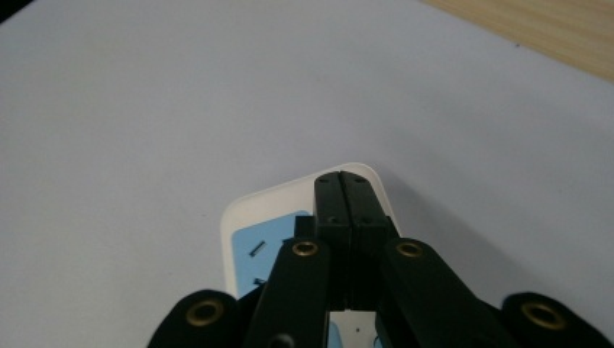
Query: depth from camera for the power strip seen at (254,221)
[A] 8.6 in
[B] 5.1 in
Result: B
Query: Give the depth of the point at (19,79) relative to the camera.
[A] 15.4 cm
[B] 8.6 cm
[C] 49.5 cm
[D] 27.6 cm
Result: D
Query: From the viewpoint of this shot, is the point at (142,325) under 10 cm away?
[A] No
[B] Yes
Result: A
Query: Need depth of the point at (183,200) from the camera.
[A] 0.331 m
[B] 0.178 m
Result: B
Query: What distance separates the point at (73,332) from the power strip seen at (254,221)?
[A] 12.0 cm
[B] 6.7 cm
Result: A
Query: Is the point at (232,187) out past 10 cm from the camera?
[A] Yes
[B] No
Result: A
